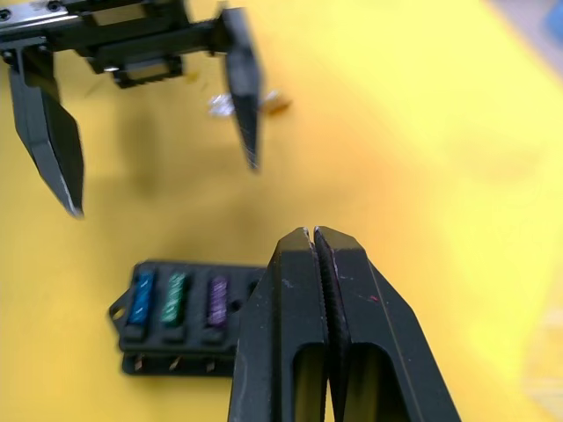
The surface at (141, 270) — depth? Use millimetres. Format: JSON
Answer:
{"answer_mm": 151}
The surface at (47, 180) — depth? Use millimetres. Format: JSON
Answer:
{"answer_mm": 133}
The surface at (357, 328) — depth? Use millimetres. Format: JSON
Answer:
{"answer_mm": 61}
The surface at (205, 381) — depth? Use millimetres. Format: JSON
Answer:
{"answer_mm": 152}
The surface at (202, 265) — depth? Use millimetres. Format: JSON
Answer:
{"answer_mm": 157}
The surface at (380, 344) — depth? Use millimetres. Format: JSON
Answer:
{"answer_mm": 59}
